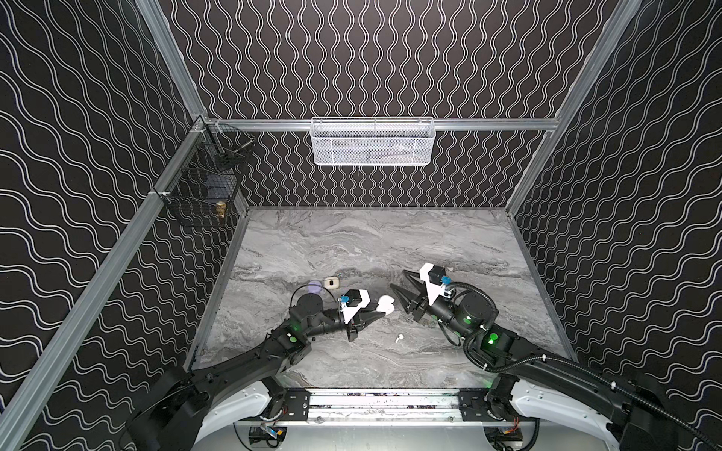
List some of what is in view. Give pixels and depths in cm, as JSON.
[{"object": "white wire mesh basket", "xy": [334, 140], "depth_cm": 103.9}, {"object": "black wire basket", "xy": [202, 192], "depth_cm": 95.5}, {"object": "aluminium base rail", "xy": [428, 408], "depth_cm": 76.4}]
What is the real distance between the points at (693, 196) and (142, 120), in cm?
122.9
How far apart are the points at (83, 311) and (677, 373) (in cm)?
118.0
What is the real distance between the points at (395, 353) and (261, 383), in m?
0.390
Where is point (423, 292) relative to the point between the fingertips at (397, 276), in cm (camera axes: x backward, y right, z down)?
6.6, 4.9, 2.7
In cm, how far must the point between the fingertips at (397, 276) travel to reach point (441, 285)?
13.4
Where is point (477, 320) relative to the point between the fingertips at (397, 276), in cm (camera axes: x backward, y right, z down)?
15.9, 13.3, 6.1
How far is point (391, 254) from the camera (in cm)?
108.3
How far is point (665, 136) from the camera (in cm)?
61.0
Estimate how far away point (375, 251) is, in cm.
109.2
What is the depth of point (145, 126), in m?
0.704
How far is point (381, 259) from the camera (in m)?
1.060
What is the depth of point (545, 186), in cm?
104.2
